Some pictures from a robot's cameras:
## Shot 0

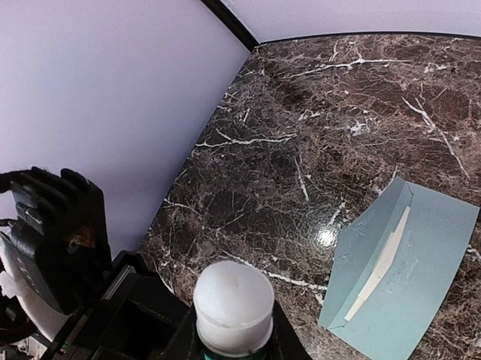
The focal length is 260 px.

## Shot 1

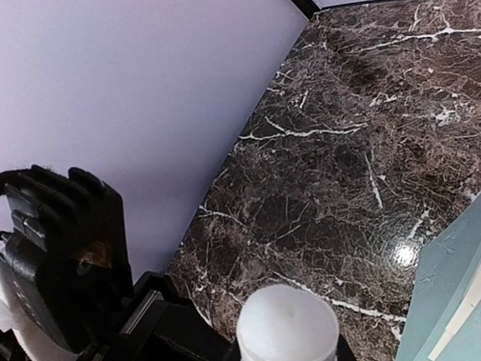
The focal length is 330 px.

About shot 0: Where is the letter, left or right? right
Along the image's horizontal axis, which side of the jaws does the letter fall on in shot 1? right
